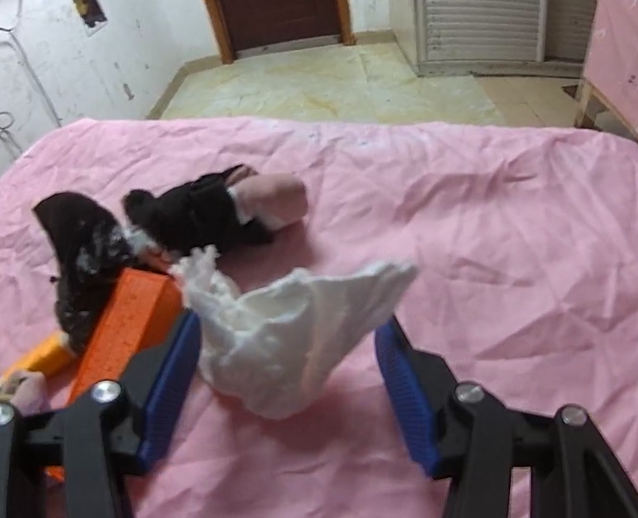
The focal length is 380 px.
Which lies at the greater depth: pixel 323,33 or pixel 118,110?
pixel 323,33
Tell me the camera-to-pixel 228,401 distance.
approximately 0.4 feet
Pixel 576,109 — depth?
approximately 4.8 feet
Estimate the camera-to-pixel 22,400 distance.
approximately 0.3 feet
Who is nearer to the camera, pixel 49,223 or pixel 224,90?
pixel 49,223
